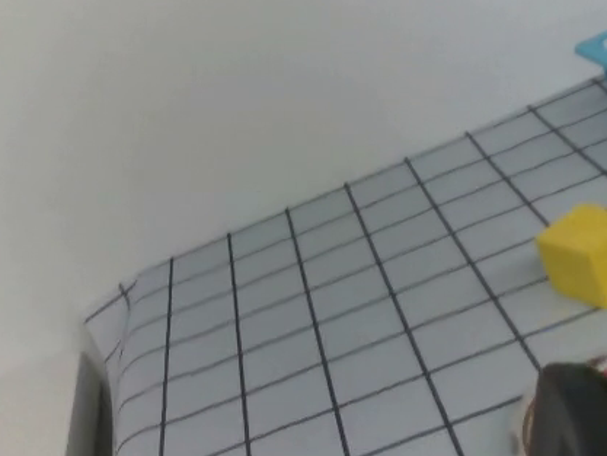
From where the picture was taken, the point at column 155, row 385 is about 22.4 in away.
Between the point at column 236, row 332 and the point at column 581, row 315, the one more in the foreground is the point at column 581, row 315.
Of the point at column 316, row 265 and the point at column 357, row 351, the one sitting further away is the point at column 316, row 265.
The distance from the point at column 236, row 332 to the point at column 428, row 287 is 5.2 in.
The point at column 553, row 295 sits 19.3 in from the camera.
